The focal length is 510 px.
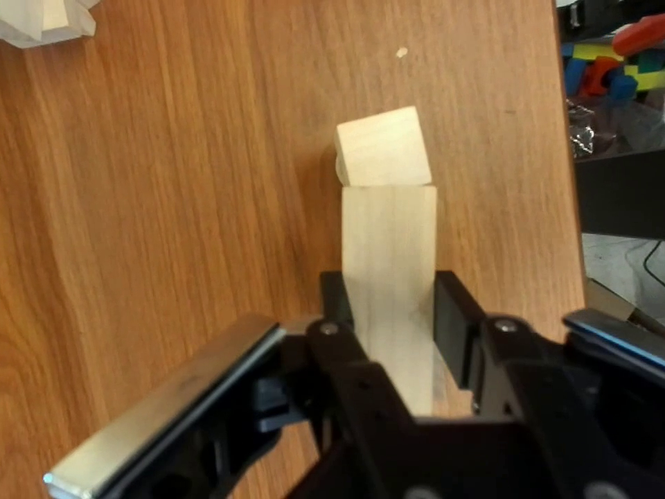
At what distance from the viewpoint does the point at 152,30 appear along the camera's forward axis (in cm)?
24.8

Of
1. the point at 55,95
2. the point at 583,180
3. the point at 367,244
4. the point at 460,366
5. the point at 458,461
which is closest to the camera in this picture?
the point at 458,461

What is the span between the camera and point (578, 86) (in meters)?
0.977

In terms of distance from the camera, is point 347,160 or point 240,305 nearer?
point 347,160

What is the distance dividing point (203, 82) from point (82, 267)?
11.3 centimetres

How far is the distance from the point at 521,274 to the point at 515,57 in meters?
0.108

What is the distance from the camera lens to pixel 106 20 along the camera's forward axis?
246 millimetres

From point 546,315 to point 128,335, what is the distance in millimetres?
217

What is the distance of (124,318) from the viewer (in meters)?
0.259

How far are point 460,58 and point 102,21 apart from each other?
178mm

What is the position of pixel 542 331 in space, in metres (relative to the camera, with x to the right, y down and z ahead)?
(0.108, 0.043, 0.269)

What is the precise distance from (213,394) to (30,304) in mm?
204

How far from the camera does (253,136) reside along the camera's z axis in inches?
10.00

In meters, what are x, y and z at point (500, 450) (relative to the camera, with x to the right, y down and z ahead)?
(0.028, 0.034, 0.086)

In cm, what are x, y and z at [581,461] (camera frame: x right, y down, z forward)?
(3.6, 3.1, 7.7)

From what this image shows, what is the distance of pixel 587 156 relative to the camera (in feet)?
3.112

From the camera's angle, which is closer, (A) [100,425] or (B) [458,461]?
(B) [458,461]

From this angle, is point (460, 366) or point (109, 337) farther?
point (109, 337)

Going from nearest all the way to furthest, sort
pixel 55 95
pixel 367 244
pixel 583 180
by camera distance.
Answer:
1. pixel 367 244
2. pixel 55 95
3. pixel 583 180

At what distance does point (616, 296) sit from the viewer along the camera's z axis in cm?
98.5

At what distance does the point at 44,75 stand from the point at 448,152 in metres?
0.206

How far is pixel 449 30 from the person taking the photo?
0.253 metres

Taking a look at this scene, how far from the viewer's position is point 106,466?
8.0cm
